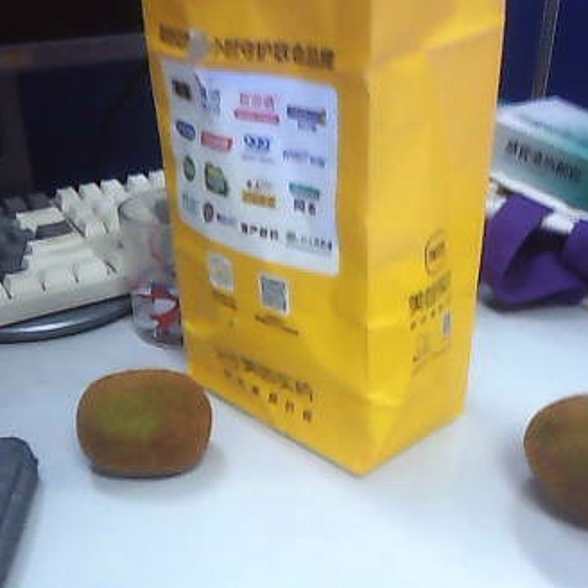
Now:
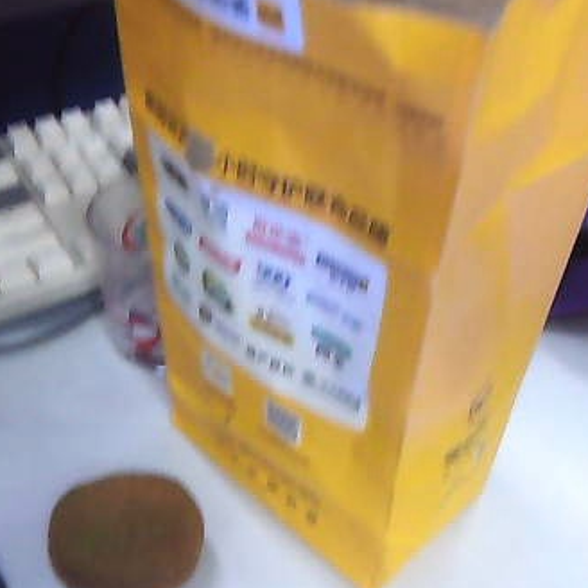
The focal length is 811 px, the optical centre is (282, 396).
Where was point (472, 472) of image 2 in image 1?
[442, 355]
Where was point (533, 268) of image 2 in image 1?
[458, 124]
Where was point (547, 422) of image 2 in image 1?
[521, 370]
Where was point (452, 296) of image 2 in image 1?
[387, 107]
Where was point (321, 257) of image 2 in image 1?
[290, 108]
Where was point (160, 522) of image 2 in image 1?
[172, 395]
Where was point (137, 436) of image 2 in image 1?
hidden
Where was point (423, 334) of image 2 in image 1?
[368, 136]
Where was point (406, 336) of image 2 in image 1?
[356, 146]
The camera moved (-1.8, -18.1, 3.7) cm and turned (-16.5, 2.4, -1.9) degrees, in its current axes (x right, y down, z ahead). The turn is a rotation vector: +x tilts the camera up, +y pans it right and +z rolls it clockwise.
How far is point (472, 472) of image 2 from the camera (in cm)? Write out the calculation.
In image 1: (442, 355)
Lens distortion: small
Without the rotation = (442, 355) rotated by (16.5, -2.4, 1.9) degrees = (420, 117)
Parallax in y = 117 - 472 = -355 px
Pixels from centre = 117 - 396 = -279 px
Depth = (focal length × move down - pixels from centre × move ahead) / parallax = (811 × (-18.1) - (-279) × 3.7) / (-355) = (-14679.1 - (-1032.3)) / (-355) = -13646.8 / (-355) = 38.4 cm
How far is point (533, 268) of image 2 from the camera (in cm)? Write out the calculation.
In image 1: (458, 124)
Lens distortion: small
Without the rotation = (458, 124) rotated by (16.5, -2.4, 1.9) degrees = (461, -162)
Parallax in y = -162 - 268 = -430 px
Pixels from centre = -162 - 396 = -558 px
Depth = (focal length × move down - pixels from centre × move ahead) / parallax = (811 × (-18.1) - (-558) × 3.7) / (-430) = (-14679.1 - (-2064.6)) / (-430) = -12614.5 / (-430) = 29.3 cm
